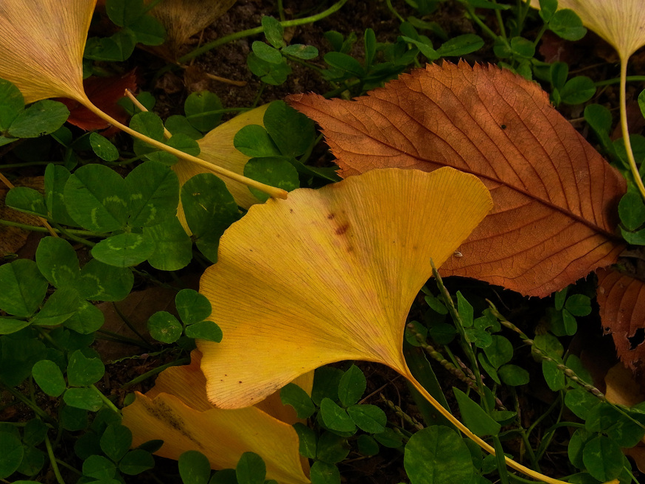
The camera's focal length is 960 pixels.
Question: In the real world, how long is the withered brown leaf fragment at <502, 155> (inches)?
Answer: 3.1 inches

Question: How wide do my fingers need to spread to hold the withered brown leaf fragment at <502, 155> (inches)?
Answer: 1.8 inches

Question: From where this photo was taken, how far away is the withered brown leaf fragment at <502, 155> (inches)?
Answer: 8.4 inches

